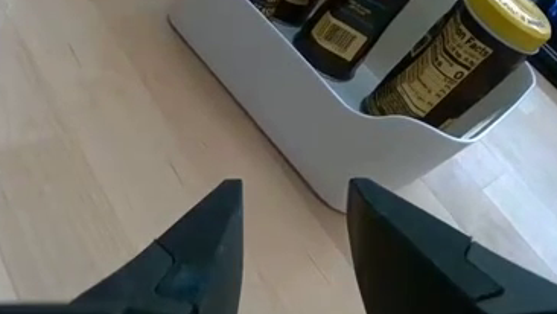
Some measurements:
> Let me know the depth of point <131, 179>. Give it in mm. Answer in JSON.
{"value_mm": 228}
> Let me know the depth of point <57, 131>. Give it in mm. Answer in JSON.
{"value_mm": 224}
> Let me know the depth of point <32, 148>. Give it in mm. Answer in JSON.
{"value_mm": 214}
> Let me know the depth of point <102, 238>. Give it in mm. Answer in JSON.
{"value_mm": 206}
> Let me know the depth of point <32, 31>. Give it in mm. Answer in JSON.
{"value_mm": 251}
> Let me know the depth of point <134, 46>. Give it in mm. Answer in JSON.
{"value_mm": 278}
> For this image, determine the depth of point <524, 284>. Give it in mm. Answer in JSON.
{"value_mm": 64}
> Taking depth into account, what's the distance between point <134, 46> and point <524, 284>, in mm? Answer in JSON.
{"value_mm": 255}
